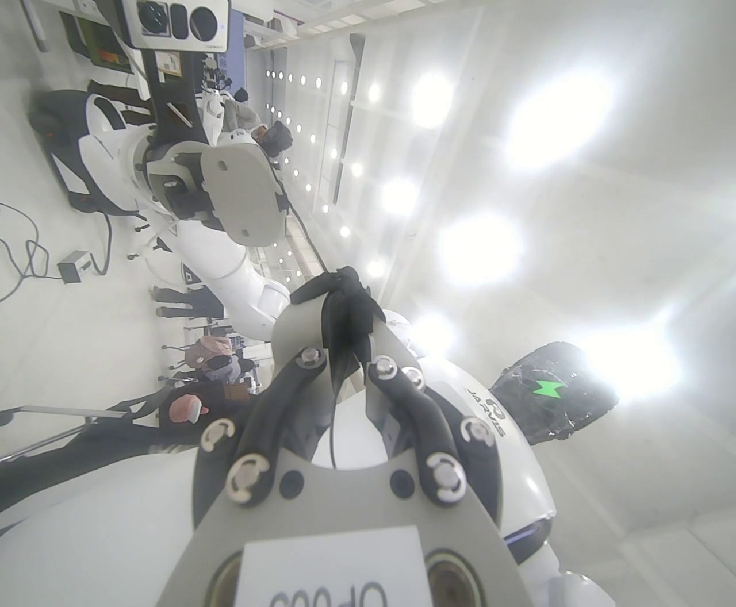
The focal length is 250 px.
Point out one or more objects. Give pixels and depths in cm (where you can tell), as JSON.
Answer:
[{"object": "zip tie", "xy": [334, 418]}, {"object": "white paper label", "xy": [329, 566], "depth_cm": 4.7}, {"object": "ceiling lamps", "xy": [554, 117], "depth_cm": 305.3}]

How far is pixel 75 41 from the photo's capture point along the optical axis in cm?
181.0

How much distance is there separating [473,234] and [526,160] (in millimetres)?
1090

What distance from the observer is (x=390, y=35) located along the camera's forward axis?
456.0 cm

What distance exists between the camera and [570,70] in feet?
9.480

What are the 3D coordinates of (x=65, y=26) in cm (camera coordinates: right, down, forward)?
(-195.5, -186.1, 173.5)

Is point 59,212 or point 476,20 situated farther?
point 476,20

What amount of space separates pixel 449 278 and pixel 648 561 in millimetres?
4076

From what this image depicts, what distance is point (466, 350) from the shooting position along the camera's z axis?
4.353m

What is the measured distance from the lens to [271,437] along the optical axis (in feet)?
0.210

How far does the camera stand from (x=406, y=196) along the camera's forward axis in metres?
4.779

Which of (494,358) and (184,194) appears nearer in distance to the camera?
(184,194)

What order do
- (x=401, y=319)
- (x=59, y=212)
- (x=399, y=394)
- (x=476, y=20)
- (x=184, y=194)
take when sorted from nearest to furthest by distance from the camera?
(x=399, y=394) → (x=184, y=194) → (x=401, y=319) → (x=59, y=212) → (x=476, y=20)

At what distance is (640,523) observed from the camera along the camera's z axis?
9.844ft

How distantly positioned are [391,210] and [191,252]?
5125 mm

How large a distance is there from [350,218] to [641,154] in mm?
4663

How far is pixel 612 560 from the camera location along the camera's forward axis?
321.5 cm

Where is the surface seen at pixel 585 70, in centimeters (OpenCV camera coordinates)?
(252.1, -251.5, 280.0)
